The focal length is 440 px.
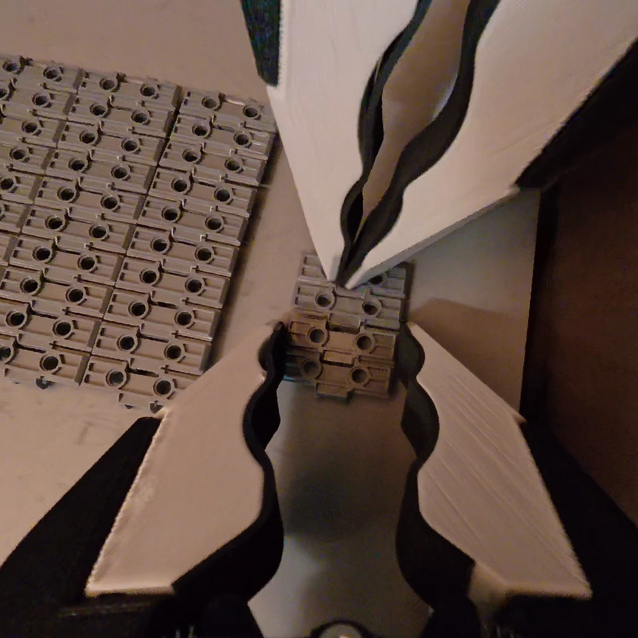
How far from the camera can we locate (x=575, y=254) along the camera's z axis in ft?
0.50

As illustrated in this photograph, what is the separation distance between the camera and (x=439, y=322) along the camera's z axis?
154 millimetres

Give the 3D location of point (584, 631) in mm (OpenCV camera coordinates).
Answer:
(35, 41, 51)

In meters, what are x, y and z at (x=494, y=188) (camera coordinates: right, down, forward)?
(0.041, -0.029, 0.102)

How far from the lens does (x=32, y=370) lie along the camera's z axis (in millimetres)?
149

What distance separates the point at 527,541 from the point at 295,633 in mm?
94

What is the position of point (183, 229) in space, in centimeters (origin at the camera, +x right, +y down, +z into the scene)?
(-4.7, -3.0, 16.4)

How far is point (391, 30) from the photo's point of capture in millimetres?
86

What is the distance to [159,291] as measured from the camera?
157 mm

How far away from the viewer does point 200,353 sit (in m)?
0.15

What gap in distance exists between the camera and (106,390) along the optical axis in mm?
145

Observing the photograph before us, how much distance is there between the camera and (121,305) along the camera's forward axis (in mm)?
155

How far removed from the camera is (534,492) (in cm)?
7.1
